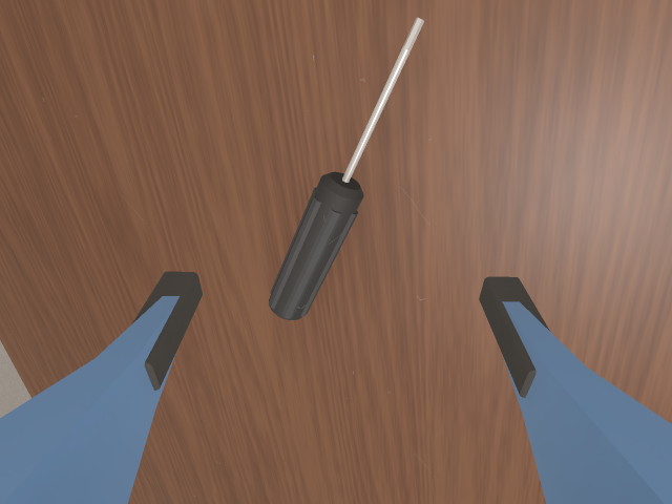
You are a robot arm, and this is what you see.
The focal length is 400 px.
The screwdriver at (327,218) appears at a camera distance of 6.6 in.
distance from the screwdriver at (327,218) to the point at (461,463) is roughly 6.5 in
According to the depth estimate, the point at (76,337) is 12.0 in from the camera.
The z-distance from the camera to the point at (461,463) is 8.9 in.
